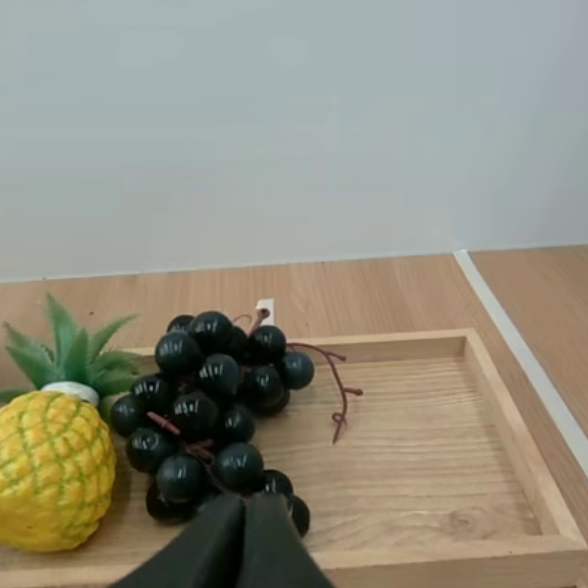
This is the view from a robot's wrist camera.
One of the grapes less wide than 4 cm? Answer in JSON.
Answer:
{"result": true}
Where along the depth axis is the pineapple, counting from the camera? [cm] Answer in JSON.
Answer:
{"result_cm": 22.0}
